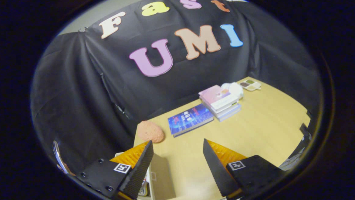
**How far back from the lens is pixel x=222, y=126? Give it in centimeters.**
~48 cm.

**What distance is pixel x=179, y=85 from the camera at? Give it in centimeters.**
~83 cm.

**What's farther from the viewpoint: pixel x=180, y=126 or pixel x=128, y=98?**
Pixel x=128, y=98.

